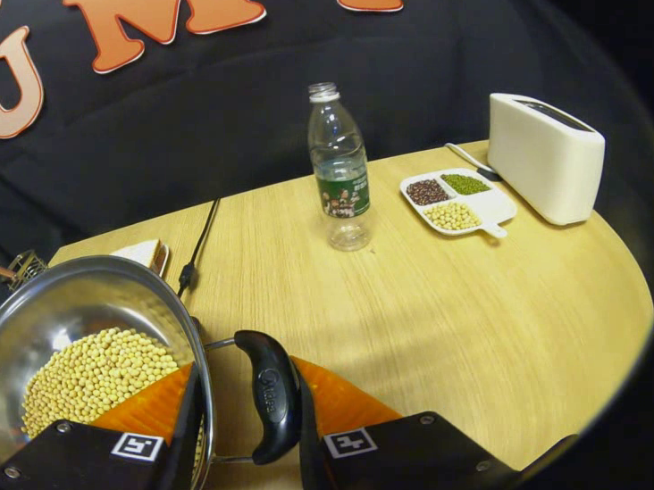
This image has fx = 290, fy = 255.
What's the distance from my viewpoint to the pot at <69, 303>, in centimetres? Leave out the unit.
16.5
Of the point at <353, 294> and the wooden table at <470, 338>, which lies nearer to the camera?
wooden table at <470, 338>
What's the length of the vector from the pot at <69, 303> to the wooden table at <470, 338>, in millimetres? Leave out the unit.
383
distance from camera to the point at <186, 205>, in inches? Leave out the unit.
22.9
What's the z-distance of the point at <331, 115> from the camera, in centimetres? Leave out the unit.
26.6
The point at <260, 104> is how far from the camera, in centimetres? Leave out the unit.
48.6
